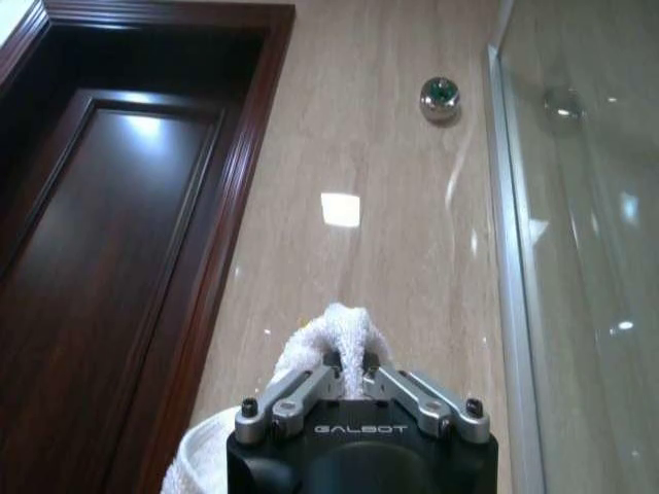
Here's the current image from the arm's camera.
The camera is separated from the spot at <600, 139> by 56.4 cm.
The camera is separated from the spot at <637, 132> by 55.2 cm.
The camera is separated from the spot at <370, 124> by 77.5 cm.
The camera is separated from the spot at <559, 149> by 60.3 cm.
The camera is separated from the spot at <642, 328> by 45.8 cm.
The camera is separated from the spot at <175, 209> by 83.5 cm.
